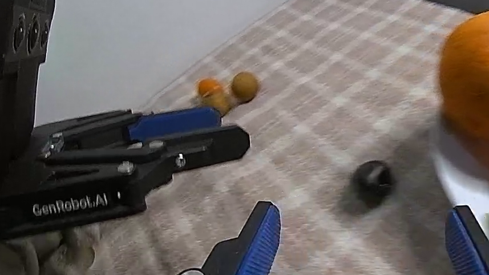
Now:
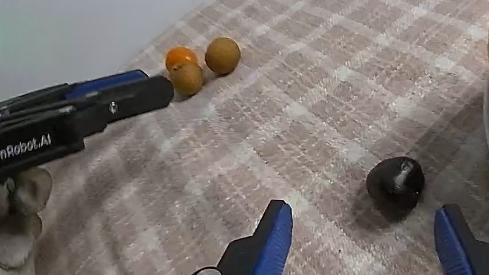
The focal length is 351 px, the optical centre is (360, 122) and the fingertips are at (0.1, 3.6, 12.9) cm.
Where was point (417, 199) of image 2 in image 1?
[386, 192]
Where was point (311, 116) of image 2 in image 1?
[313, 134]
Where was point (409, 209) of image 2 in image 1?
[381, 199]
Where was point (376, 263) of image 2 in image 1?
[355, 238]
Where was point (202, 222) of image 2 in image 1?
[227, 211]
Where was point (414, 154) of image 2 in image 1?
[389, 160]
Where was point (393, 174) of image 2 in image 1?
[367, 172]
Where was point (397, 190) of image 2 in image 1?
[369, 184]
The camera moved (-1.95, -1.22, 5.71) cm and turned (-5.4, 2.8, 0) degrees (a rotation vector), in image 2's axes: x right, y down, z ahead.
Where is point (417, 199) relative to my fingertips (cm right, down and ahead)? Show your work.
Match in image 1: (386, 192)
Lens distortion: small
Without the rotation = (386, 192) rotated by (5.4, -2.8, 0) degrees = (369, 158)
Parallax in x = 369 − 417 = -48 px
Pixels from centre = 369 − 360 = 9 px
Depth = (focal length × move right − pixels from centre × move ahead) / parallax = (351 × (-1.95) − 9 × 5.71) / (-48) = (-684.45 − 51.39) / (-48) = -735.84 / (-48) = 15.3 cm
Right of the camera = (x − centre x) × depth / focal length = (417 − 360) × 15.3 / 351 = 2.5 cm
Down from the camera = (y − centre y) × depth / focal length = (199 − 122) × 15.3 / 351 = 3.4 cm
From the fingertips = (right, down, depth) − fingertips = (2.5, 3.4, 15.3) − (0.1, 3.6, 12.9) = (2.4, -0.2, 2.4) cm
Between the fingers? no
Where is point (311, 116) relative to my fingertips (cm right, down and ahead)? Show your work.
Match in image 1: (313, 134)
Lens distortion: small
Without the rotation = (313, 134) rotated by (5.4, -2.8, 0) degrees = (295, 101)
Parallax in x = 295 − 311 = -16 px
Pixels from centre = 295 − 360 = -65 px
Depth = (focal length × move right − pixels from centre × move ahead) / parallax = (351 × (-1.95) − (-65) × 5.71) / (-16) = (-684.45 − (-371.15)) / (-16) = -313.3 / (-16) = 19.6 cm
Right of the camera = (x − centre x) × depth / focal length = (311 − 360) × 19.6 / 351 = -2.7 cm
Down from the camera = (y − centre y) × depth / focal length = (116 − 122) × 19.6 / 351 = -0.3 cm
From the fingertips = (right, down, depth) − fingertips = (-2.7, -0.3, 19.6) − (0.1, 3.6, 12.9) = (-2.8, -3.9, 6.7) cm
Between the fingers? no
